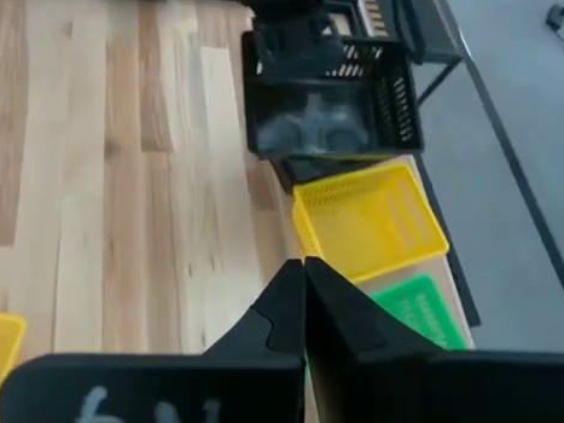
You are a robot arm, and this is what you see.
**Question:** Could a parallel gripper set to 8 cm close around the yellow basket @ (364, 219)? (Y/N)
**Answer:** N

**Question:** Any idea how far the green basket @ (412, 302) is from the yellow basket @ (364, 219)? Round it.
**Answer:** approx. 13 cm

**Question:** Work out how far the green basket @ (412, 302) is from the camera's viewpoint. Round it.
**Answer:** approx. 41 cm

